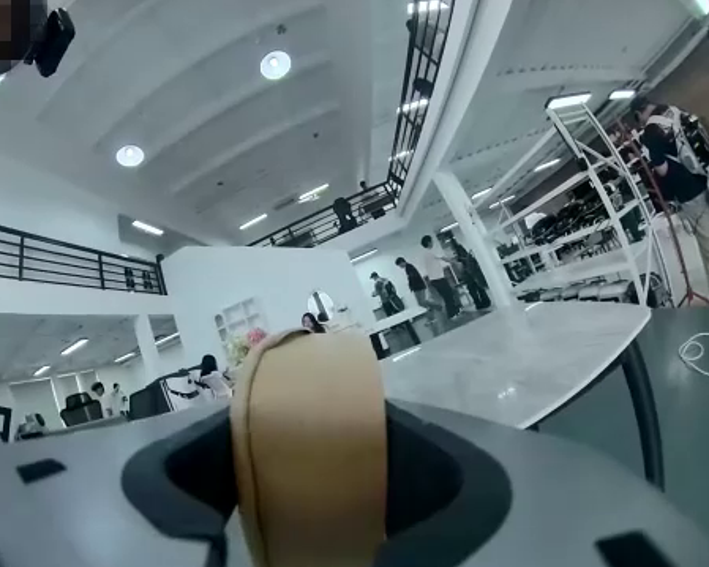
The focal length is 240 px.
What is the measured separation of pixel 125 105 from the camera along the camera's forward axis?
2.563 meters

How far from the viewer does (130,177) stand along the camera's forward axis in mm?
3998

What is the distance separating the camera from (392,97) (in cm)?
557.6

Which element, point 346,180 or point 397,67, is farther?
point 346,180

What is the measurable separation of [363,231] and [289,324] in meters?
2.915

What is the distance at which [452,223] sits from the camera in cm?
681.1

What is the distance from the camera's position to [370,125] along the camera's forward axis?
5.166 m

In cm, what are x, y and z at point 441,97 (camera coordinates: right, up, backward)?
(105.1, 207.6, -227.0)

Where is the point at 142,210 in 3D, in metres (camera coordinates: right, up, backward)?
(-5.023, 1.802, -4.233)

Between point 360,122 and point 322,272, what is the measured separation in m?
4.126

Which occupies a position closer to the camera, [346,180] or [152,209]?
[152,209]

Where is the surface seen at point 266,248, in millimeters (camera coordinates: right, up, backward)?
(-1625, 653, -4168)

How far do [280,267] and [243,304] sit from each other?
0.956 metres

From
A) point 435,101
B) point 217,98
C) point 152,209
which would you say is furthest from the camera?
point 152,209

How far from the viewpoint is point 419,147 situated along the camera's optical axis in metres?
3.308

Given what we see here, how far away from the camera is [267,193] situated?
24.712ft

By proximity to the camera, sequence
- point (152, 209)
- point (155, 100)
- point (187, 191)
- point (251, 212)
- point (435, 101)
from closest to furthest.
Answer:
1. point (435, 101)
2. point (155, 100)
3. point (152, 209)
4. point (187, 191)
5. point (251, 212)

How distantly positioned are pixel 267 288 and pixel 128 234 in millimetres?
4996

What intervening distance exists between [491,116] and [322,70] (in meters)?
3.877

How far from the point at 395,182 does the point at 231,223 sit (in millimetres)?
6165

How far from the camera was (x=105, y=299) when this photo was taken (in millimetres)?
2596

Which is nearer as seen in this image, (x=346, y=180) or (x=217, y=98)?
(x=217, y=98)

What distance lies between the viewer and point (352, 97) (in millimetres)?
4805
